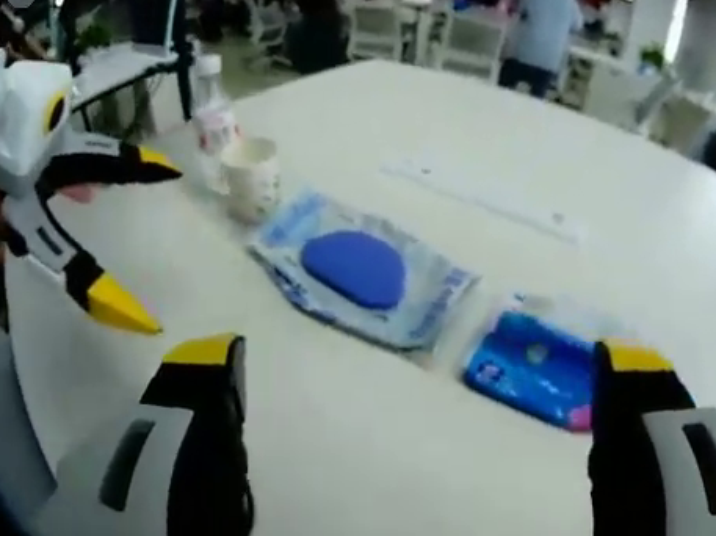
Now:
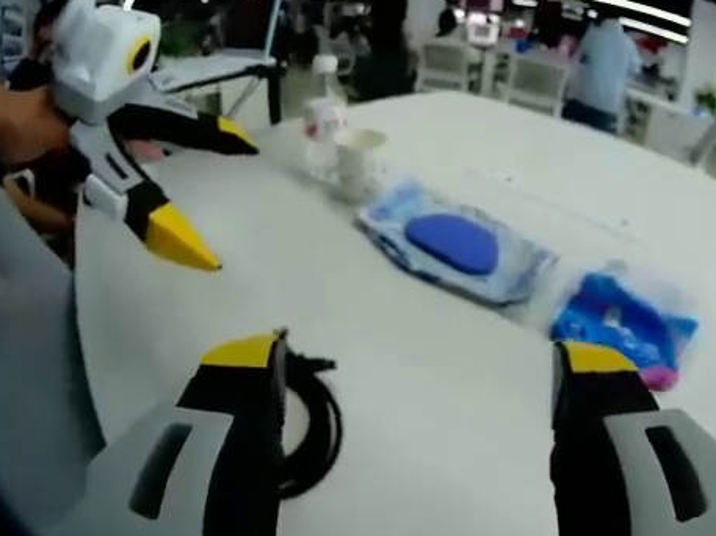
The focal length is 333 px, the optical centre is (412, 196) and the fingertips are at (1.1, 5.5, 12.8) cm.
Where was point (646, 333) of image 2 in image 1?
[575, 371]
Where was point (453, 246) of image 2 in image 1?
[353, 275]
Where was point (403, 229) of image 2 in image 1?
[299, 256]
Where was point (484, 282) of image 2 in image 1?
[386, 322]
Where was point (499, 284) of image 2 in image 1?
[402, 323]
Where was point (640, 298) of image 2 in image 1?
[567, 337]
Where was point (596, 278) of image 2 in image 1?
[513, 316]
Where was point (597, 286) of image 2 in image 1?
[515, 325]
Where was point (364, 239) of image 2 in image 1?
[258, 269]
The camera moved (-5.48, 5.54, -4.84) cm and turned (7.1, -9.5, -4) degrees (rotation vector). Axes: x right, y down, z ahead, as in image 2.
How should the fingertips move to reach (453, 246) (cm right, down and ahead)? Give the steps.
Same point in image 1: (353, 275)
Lens distortion: small
Corrected for the turn = (353, 275) rotated by (-7.1, 9.5, 4) degrees = (401, 316)
Parallax in y = 316 - 246 = 70 px
Pixels from centre = 316 - 196 = 120 px
Depth = (focal length * move down - pixels from centre * move ahead) / parallax = (333 * 5.54 - 120 * (-4.84)) / 70 = (1844.82 - (-580.8)) / 70 = 2425.62 / 70 = 34.7 cm
Right of the camera = (x - centre x) * depth / focal length = (453 - 412) * 34.7 / 333 = 4.3 cm
Down from the camera = (y - centre y) * depth / focal length = (246 - 196) * 34.7 / 333 = 5.2 cm
Offset = (right, down, depth) - fingertips = (4.3, 5.2, 34.7) - (1.1, 5.5, 12.8) = (3.2, -0.3, 21.9) cm
Would closing now pinch that exact spot? no
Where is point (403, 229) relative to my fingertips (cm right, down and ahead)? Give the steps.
Same point in image 1: (299, 256)
Lens distortion: small
Corrected for the turn = (299, 256) rotated by (-7.1, 9.5, 4) degrees = (350, 290)
Parallax in y = 290 - 229 = 61 px
Pixels from centre = 290 - 196 = 94 px
Depth = (focal length * move down - pixels from centre * move ahead) / parallax = (333 * 5.54 - 94 * (-4.84)) / 61 = (1844.82 - (-454.96)) / 61 = 2299.78 / 61 = 37.7 cm
Right of the camera = (x - centre x) * depth / focal length = (403 - 412) * 37.7 / 333 = -1.0 cm
Down from the camera = (y - centre y) * depth / focal length = (229 - 196) * 37.7 / 333 = 3.7 cm
Offset = (right, down, depth) - fingertips = (-1.0, 3.7, 37.7) - (1.1, 5.5, 12.8) = (-2.1, -1.8, 24.9) cm
Would closing now pinch that exact spot? no
